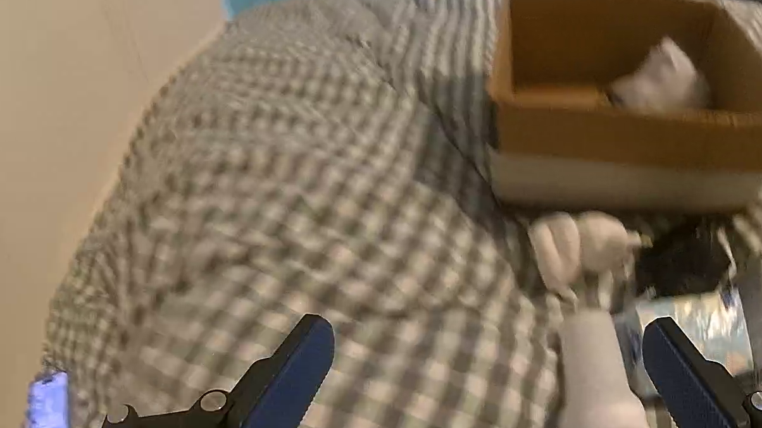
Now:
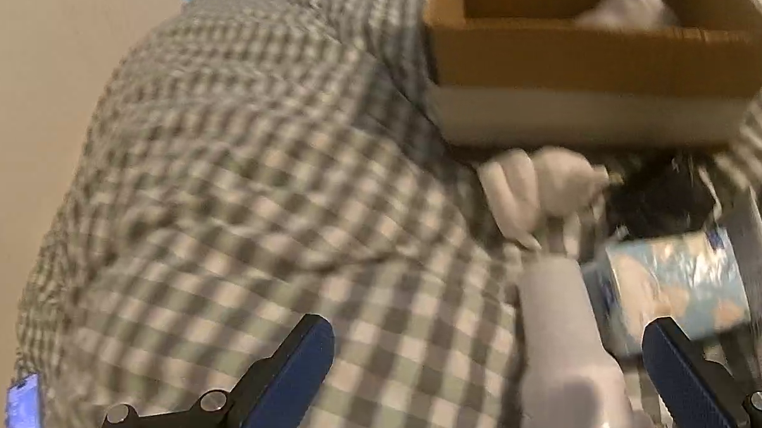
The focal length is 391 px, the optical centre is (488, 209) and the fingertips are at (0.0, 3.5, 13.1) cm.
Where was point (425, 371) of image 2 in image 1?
[486, 405]
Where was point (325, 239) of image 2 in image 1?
[398, 287]
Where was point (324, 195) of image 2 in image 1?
[394, 247]
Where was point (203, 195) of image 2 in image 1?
[280, 237]
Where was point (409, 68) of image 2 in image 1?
[459, 120]
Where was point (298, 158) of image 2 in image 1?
[367, 209]
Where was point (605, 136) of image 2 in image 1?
[640, 201]
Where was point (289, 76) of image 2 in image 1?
[348, 121]
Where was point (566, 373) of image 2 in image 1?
[597, 408]
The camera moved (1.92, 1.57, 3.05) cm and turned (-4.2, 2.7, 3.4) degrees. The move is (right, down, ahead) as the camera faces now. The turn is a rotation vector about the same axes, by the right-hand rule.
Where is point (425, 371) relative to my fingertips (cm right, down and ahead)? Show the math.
Same point in image 1: (486, 405)
Lens distortion: too large to triangulate
Depth ≈ 13.3 cm
Right of the camera ≈ -2.3 cm
Down from the camera ≈ 5.9 cm
From the fingertips = (right, down, depth) - fingertips = (-2.3, 5.9, 13.3) - (0.0, 3.5, 13.1) = (-2.3, 2.4, 0.2) cm
Between the fingers? no
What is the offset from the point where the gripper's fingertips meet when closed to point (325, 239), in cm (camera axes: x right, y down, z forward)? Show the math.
Same point in image 1: (398, 287)
Lens distortion: too large to triangulate
Depth ≈ 16.3 cm
Right of the camera ≈ -7.2 cm
Down from the camera ≈ 1.3 cm
From the fingertips = (right, down, depth) - fingertips = (-7.2, 1.3, 16.3) - (0.0, 3.5, 13.1) = (-7.2, -2.2, 3.2) cm
Between the fingers? no
